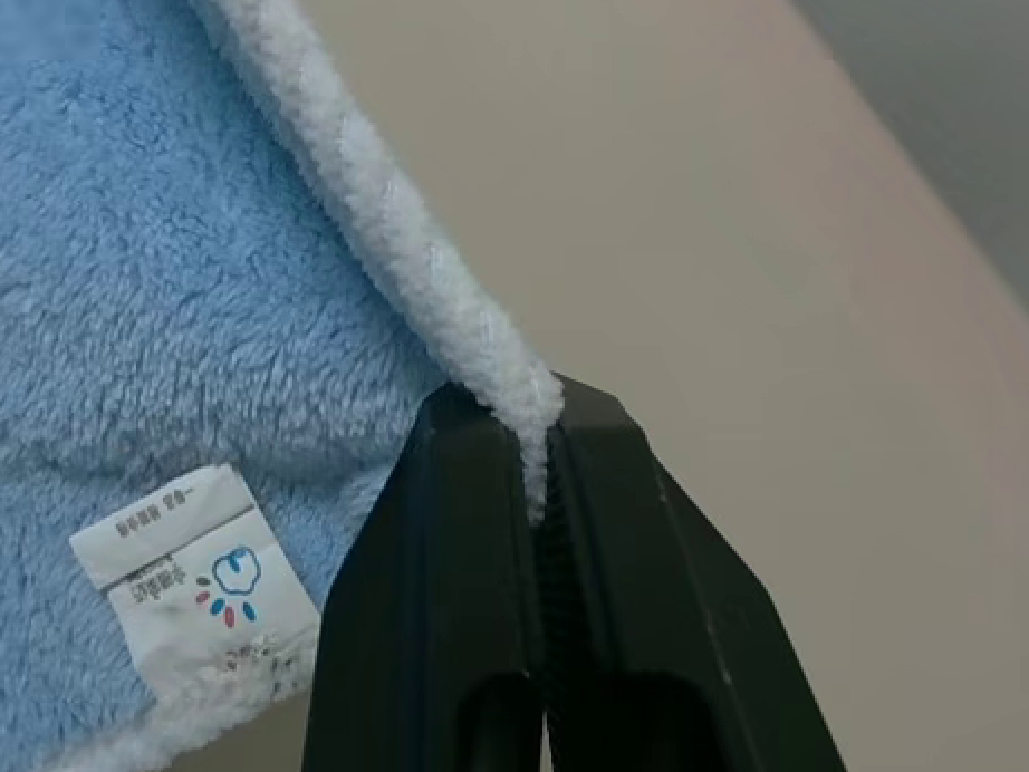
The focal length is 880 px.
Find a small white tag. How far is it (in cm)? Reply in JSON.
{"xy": [190, 567], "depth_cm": 9.9}
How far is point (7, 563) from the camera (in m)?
0.10
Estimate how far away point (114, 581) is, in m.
0.10
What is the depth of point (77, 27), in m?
0.11
